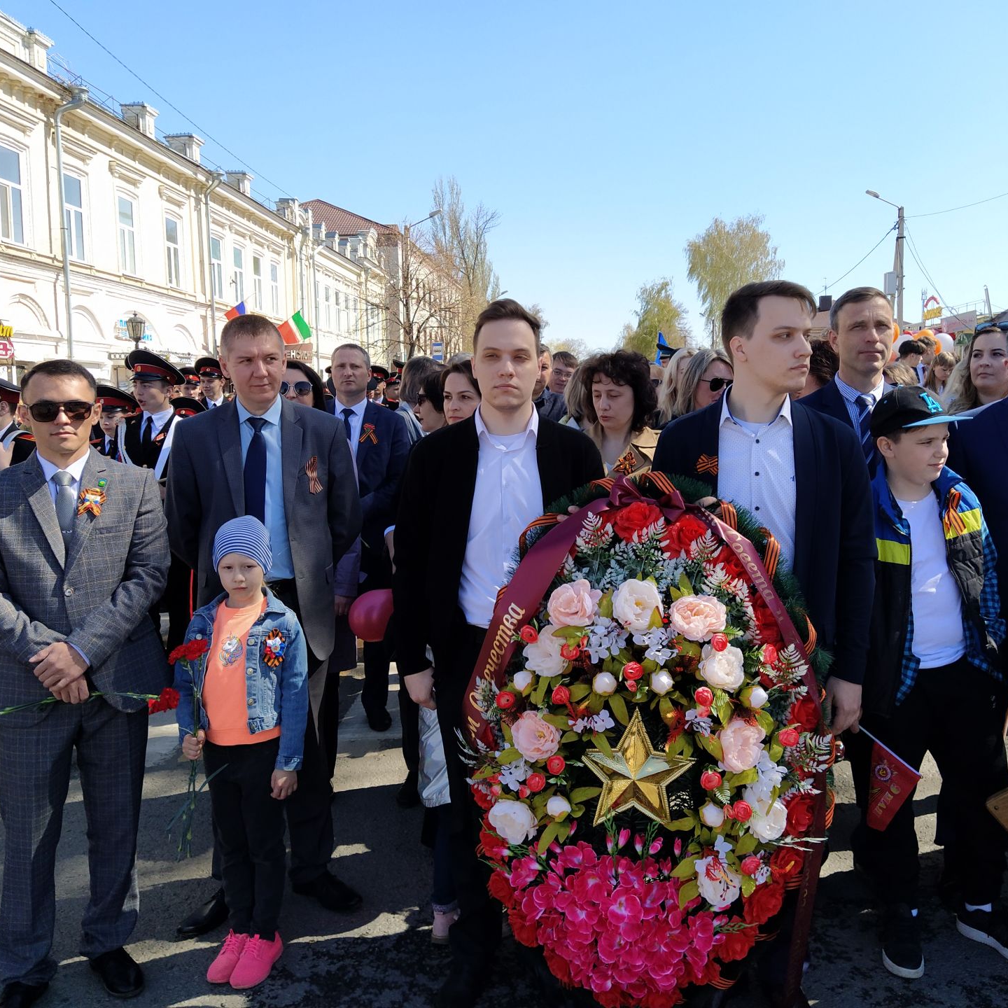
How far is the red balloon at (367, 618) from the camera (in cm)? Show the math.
Opposite edges: (370, 590), (370, 642)
Real span ≈ 23.1 cm
Apparent span = 642 - 590 = 52 px
Focal length ≈ 820 px
Distance from the camera = focal length · real span / apparent span = 820 · 23.1 / 52 = 364.3 cm
